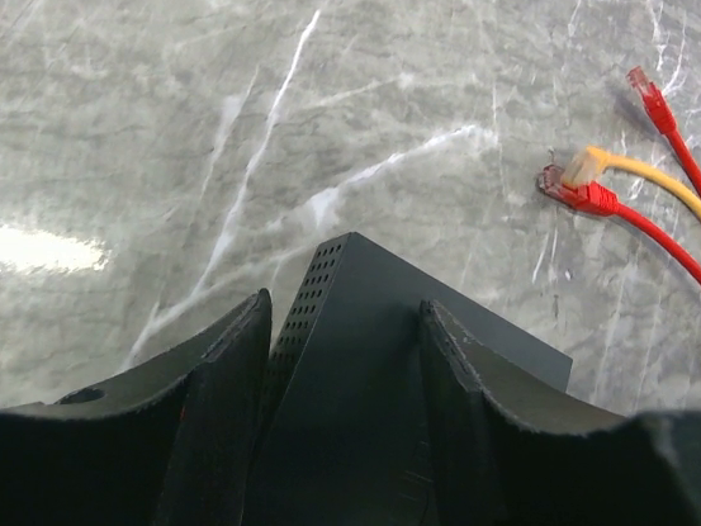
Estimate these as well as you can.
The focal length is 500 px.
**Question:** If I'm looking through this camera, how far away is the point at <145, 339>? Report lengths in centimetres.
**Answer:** 14.1

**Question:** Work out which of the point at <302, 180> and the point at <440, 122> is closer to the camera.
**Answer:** point at <302, 180>

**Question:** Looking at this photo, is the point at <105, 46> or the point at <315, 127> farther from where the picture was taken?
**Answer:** point at <315, 127>

